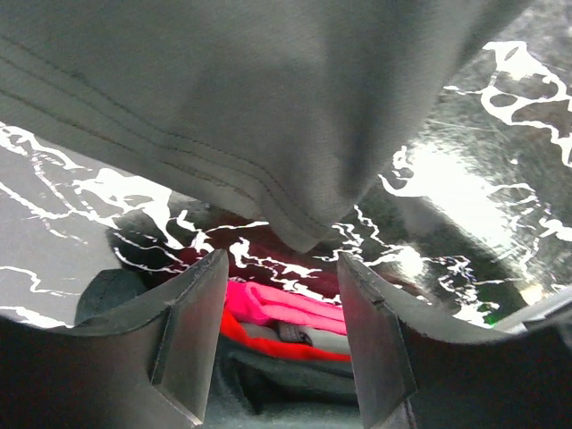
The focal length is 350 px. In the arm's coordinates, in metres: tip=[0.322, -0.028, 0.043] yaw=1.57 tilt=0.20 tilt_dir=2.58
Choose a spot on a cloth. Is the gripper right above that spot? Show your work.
Cloth: at (269, 111)
Where the gripper would land: (276, 212)
Gap right in the image: about -0.002 m
Gap up in the image: about 0.053 m
Image right, in the arm's axes = (cos(yaw), sin(yaw)) = (cos(1.57), sin(1.57)) = (0.001, 1.000)
Image up, in the arm's axes = (-sin(yaw), cos(yaw)) = (-1.000, 0.001)
Move = gap right * image right + gap up * image up = -0.002 * (0.001, 1.000) + 0.053 * (-1.000, 0.001) = (-0.053, -0.002) m
Goal = tip + move = (0.322, -0.028) + (-0.053, -0.002) = (0.269, -0.030) m
Distance to move = sqrt((-0.053)^2 + (-0.002)^2) = 0.053 m
Lined up (within 0.02 m)? 0.053 >= 0.02, so no
